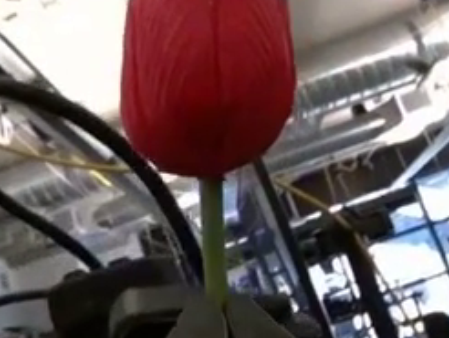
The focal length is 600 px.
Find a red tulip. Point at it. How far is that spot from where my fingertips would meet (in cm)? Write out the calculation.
Where the fingertips would meet: pixel (224, 321), depth ≈ 10.9 cm
Red tulip: pixel (208, 42), depth ≈ 9.9 cm
Ahead = object depth − fingertip depth = 9.9 − 10.9 = -1.0 cm
Right of the fingertips ≈ -0.4 cm
Down from the fingertips ≈ -4.8 cm
Straight-line distance = √(ahead² + right² + down²) = √((-1.0)² + (-0.4)² + (-4.8)²) = 4.9 cm
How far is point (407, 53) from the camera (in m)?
4.517
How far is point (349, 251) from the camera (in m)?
1.152
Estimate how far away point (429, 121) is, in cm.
519.3
